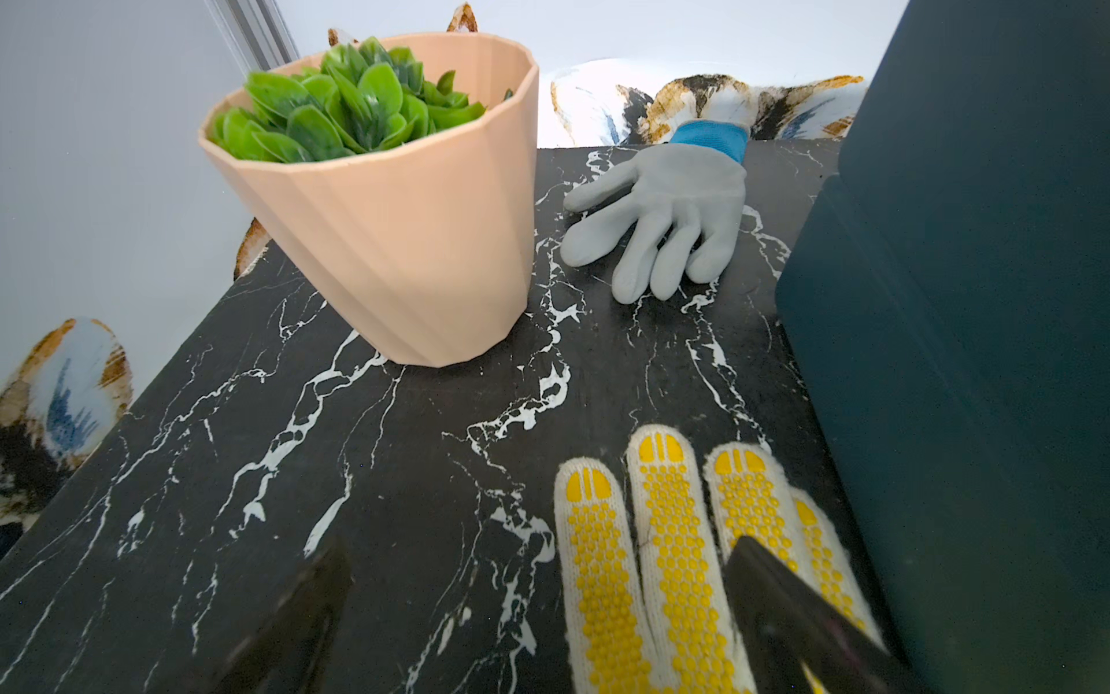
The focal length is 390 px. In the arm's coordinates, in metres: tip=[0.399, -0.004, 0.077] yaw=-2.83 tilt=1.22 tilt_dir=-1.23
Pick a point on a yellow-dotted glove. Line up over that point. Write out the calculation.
Yellow-dotted glove: pixel (657, 639)
Going straight down, the gripper lands at: (554, 614)
Offset right in the picture ≈ 0.035 m
Offset up in the picture ≈ -0.008 m
Picture right, in the arm's axes = (cos(yaw), sin(yaw)) = (cos(-2.83), sin(-2.83)) = (-0.952, -0.307)
Picture up, in the arm's axes = (-sin(yaw), cos(yaw)) = (0.307, -0.952)
Move = offset right * picture right + offset up * picture up = 0.035 * (-0.952, -0.307) + (-0.008) * (0.307, -0.952) = (-0.036, -0.003) m
Goal = tip + move = (0.399, -0.004) + (-0.036, -0.003) = (0.363, -0.007) m
Length of the move = sqrt((-0.036)^2 + (-0.003)^2) = 0.036 m
Lined up before moving (within 0.02 m)? 0.036 >= 0.02, so no
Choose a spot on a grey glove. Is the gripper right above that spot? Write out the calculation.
Grey glove: pixel (684, 179)
Going straight down, the gripper lands at: (554, 614)
Offset right in the picture ≈ 0.099 m
Offset up in the picture ≈ 0.240 m
Picture right, in the arm's axes = (cos(yaw), sin(yaw)) = (cos(-2.83), sin(-2.83)) = (-0.952, -0.307)
Picture up, in the arm's axes = (-sin(yaw), cos(yaw)) = (0.307, -0.952)
Move = offset right * picture right + offset up * picture up = 0.099 * (-0.952, -0.307) + 0.240 * (0.307, -0.952) = (-0.021, -0.259) m
Goal = tip + move = (0.399, -0.004) + (-0.021, -0.259) = (0.378, -0.263) m
Length of the move = sqrt((-0.021)^2 + (-0.259)^2) = 0.260 m
Lined up (within 0.02 m)? 0.260 >= 0.02, so no
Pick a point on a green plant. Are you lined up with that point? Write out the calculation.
Green plant: pixel (360, 104)
Going straight down, the gripper lands at: (554, 614)
Offset right in the picture ≈ -0.064 m
Offset up in the picture ≈ 0.129 m
Picture right, in the arm's axes = (cos(yaw), sin(yaw)) = (cos(-2.83), sin(-2.83)) = (-0.952, -0.307)
Picture up, in the arm's axes = (-sin(yaw), cos(yaw)) = (0.307, -0.952)
Move = offset right * picture right + offset up * picture up = -0.064 * (-0.952, -0.307) + 0.129 * (0.307, -0.952) = (0.101, -0.103) m
Goal = tip + move = (0.399, -0.004) + (0.101, -0.103) = (0.500, -0.107) m
Length of the move = sqrt(0.101^2 + (-0.103)^2) = 0.144 m
Lined up (within 0.02 m)? 0.144 >= 0.02, so no
